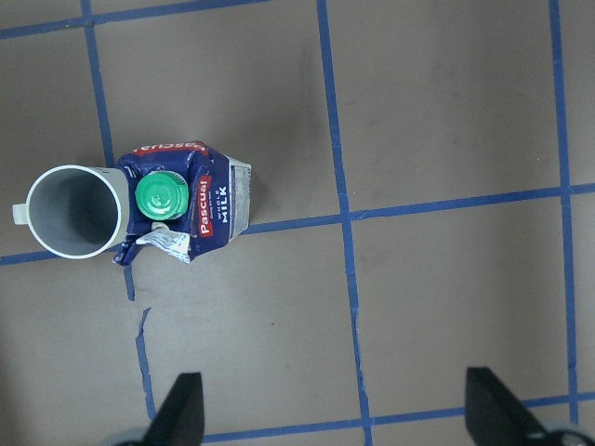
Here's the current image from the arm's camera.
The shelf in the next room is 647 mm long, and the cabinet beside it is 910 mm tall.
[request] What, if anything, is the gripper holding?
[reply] The gripper isn't holding anything.
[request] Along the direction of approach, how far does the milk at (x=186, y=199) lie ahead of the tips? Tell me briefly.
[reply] The milk at (x=186, y=199) is 180 millimeters ahead.
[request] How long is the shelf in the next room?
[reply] 647 mm
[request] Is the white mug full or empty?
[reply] It looks empty
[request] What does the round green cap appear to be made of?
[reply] Plastic
